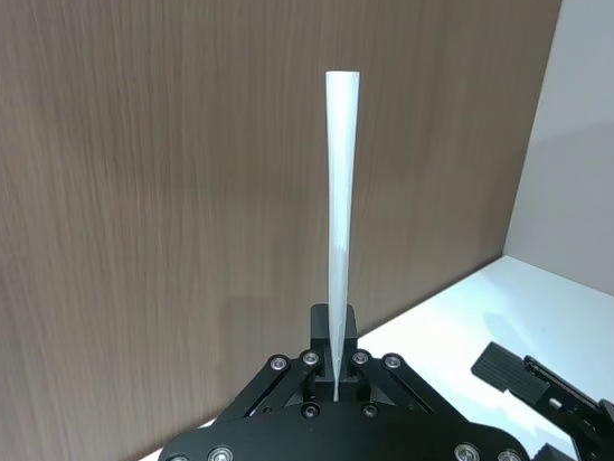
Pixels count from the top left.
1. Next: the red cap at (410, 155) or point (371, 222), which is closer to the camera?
I can't tell, because I don't see any red cap.
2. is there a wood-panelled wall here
yes
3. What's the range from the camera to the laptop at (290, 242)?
I can't answer that: there isn't a laptop in the photo.
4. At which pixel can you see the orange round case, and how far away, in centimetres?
I can't find the orange round case in this picture.
